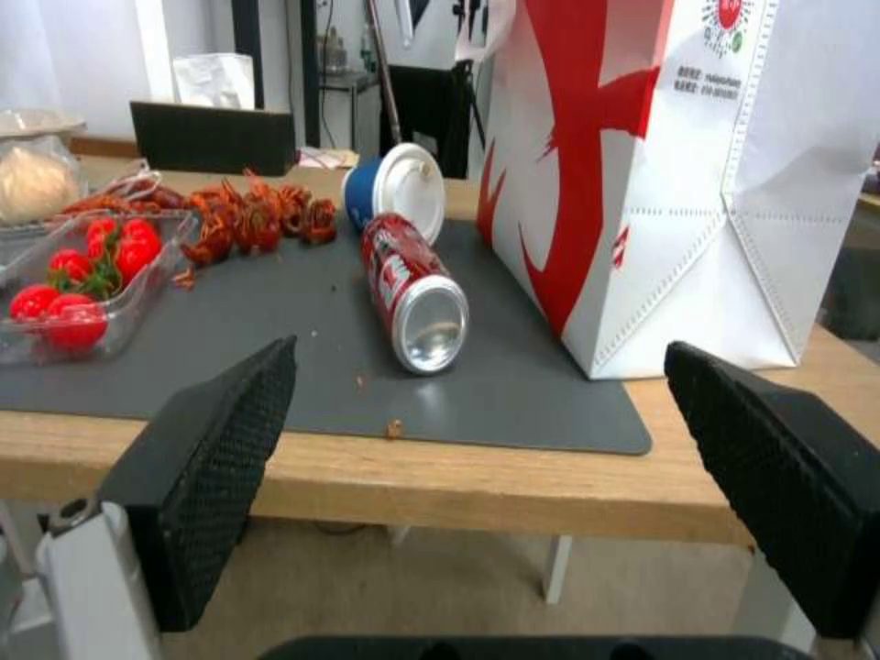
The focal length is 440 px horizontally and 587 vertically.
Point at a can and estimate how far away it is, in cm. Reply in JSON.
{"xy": [420, 301], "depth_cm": 29.2}
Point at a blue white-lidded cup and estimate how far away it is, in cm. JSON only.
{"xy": [401, 181], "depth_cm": 45.4}
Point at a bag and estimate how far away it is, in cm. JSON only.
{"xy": [683, 145], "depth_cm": 27.7}
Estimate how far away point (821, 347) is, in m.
0.396
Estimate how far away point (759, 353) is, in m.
0.343
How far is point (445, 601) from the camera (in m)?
1.058
